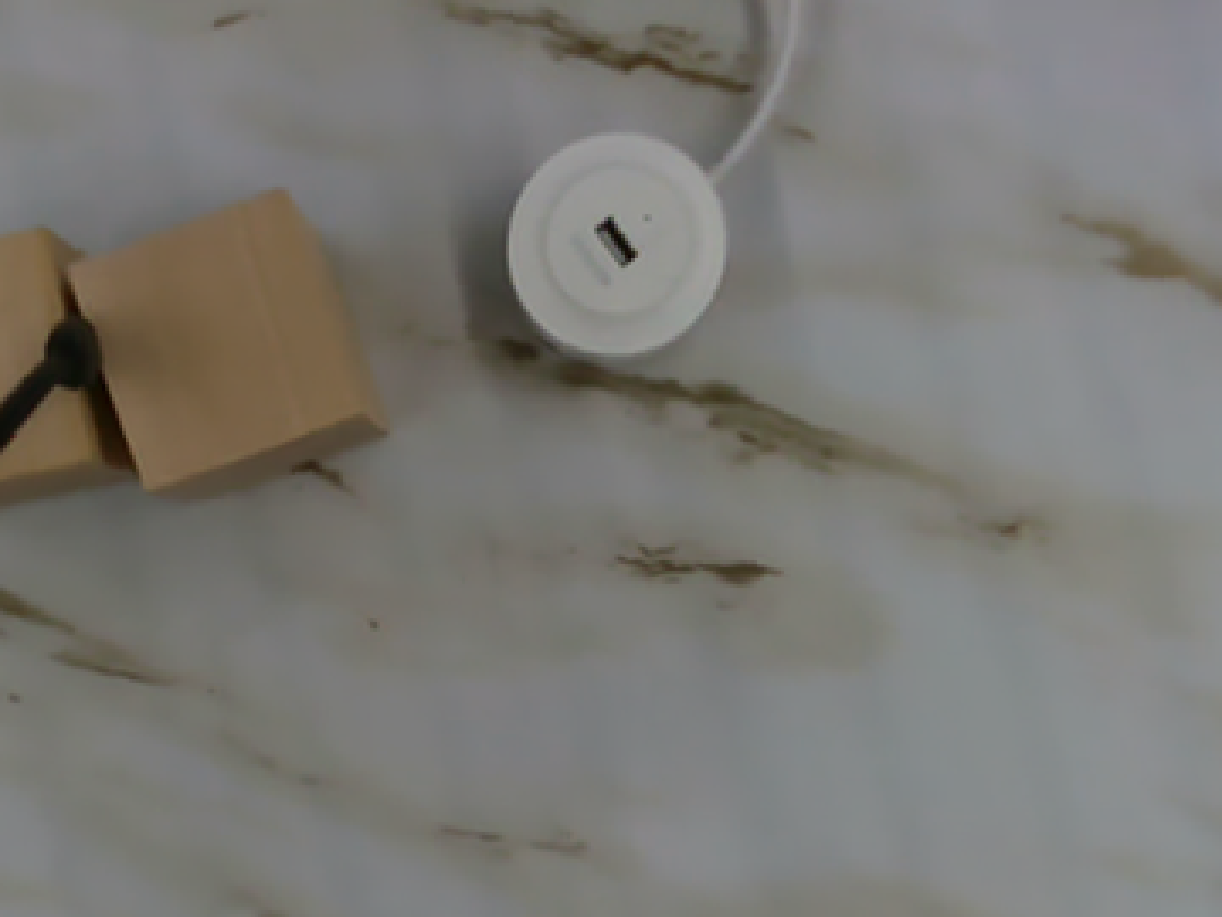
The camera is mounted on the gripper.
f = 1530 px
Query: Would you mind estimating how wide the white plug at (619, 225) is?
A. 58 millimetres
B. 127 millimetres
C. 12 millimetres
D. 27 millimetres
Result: A.
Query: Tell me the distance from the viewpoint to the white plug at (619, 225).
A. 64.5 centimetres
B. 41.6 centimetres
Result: B.
